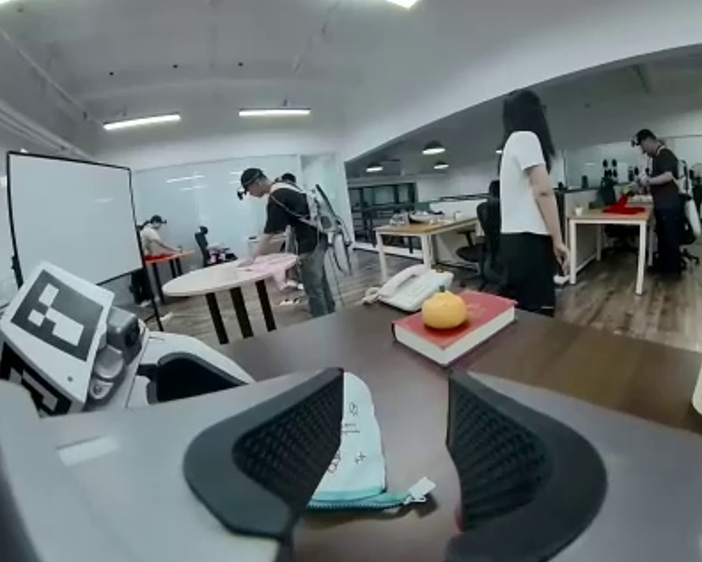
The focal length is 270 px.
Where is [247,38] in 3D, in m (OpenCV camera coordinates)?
(-1.487, -3.068, 2.586)

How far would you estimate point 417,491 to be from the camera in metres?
0.273

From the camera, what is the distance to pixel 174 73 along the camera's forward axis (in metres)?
2.940

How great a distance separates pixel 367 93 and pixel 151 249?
14.963 ft

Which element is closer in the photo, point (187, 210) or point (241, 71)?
point (241, 71)

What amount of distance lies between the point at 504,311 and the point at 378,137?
4513 mm

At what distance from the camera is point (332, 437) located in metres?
0.100

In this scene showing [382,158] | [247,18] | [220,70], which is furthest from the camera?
[382,158]

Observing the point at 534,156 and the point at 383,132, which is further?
the point at 383,132

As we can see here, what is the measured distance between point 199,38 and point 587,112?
6.575 metres

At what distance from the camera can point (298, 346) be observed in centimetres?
69.5

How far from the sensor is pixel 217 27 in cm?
227.0

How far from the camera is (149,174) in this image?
3.895 metres

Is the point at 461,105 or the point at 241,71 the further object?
the point at 241,71

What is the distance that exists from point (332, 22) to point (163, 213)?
399.9 cm

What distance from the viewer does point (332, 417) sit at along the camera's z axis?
0.103 meters

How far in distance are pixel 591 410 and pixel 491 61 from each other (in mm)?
3485

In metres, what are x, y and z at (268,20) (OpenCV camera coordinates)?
(-1.142, -3.087, 2.332)

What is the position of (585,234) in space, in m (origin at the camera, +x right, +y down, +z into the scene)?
(2.674, -0.462, 2.320)

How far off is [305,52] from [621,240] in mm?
5340

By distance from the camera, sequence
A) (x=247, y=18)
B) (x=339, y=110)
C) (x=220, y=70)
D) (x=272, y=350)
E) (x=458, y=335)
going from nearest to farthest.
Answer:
(x=458, y=335)
(x=272, y=350)
(x=247, y=18)
(x=220, y=70)
(x=339, y=110)

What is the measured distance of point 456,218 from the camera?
2784 mm

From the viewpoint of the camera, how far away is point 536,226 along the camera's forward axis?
112.2cm
